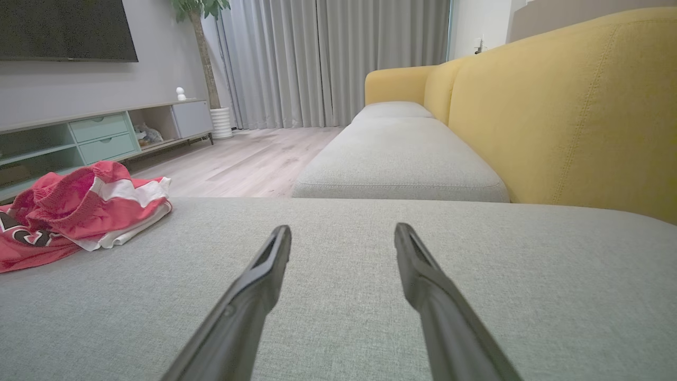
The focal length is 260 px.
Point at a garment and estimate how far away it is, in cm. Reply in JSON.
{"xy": [80, 208], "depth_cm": 33.5}
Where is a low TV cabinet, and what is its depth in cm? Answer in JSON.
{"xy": [101, 134], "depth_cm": 184.1}
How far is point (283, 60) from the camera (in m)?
3.529
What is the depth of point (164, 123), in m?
2.507
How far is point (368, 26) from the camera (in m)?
3.198
